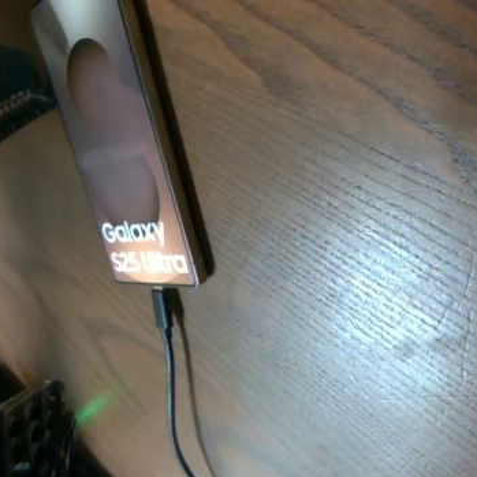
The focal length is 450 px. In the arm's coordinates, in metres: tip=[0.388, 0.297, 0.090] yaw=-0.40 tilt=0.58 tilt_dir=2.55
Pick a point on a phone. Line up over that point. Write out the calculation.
Phone: at (88, 29)
Spot straight below the gripper: (406, 267)
Gap right in the picture ≈ -0.160 m
Gap up in the picture ≈ 0.094 m
Picture right, in the arm's axes = (cos(yaw), sin(yaw)) = (cos(-0.40), sin(-0.40)) = (0.921, -0.389)
Picture up, in the arm's axes = (-sin(yaw), cos(yaw)) = (0.389, 0.921)
Move = gap right × picture right + gap up × picture up = -0.160 × (0.921, -0.389) + 0.094 × (0.389, 0.921) = (-0.111, 0.149) m
Target = tip + move = (0.388, 0.297) + (-0.111, 0.149) = (0.277, 0.446) m
Length of the move = √((-0.111)² + 0.149²) = 0.186 m
Lined up already (within 0.02 m)? 0.186 ≥ 0.02, so no
